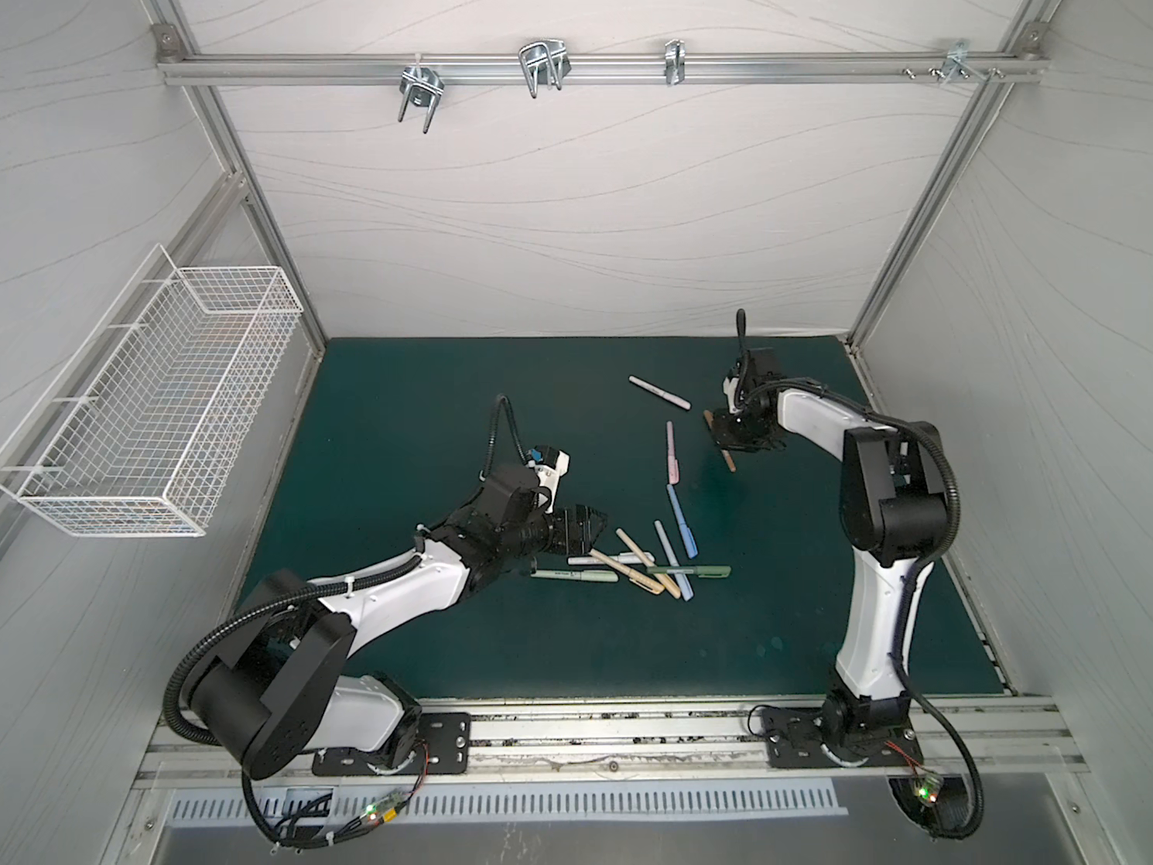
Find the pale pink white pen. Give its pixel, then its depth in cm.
(658, 391), 115.3 cm
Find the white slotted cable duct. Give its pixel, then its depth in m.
(473, 801), 0.717 m
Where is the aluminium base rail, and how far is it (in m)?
(683, 740), 0.770 m
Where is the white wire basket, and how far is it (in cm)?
(151, 421), 70.3 cm
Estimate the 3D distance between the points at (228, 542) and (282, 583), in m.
0.58
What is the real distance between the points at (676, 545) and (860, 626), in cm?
32.7
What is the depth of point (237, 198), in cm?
92.3
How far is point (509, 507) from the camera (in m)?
0.67
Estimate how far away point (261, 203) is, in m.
0.99
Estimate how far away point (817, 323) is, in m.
1.25
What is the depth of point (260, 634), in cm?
44.4
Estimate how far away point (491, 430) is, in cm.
68.2
